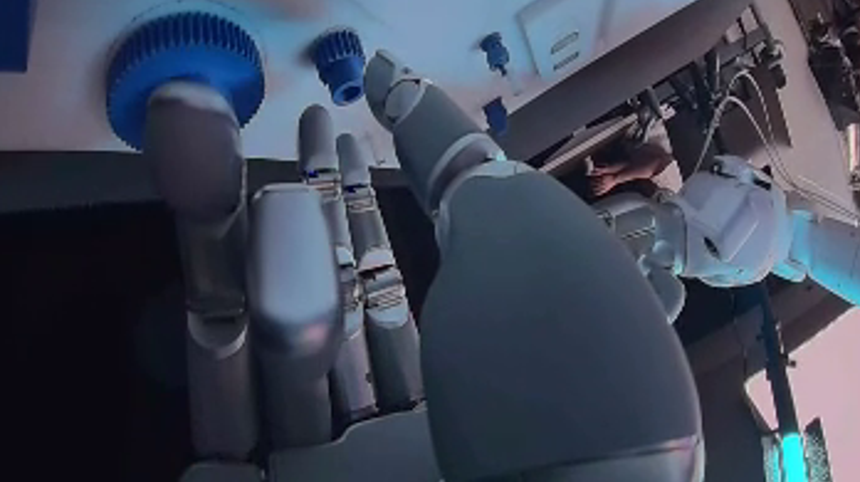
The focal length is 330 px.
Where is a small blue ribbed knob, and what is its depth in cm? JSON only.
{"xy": [337, 65], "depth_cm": 12.9}
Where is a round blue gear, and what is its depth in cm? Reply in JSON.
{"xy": [184, 65], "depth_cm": 8.6}
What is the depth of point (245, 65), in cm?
10.3
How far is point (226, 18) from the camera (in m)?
0.093
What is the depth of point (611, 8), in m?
0.200
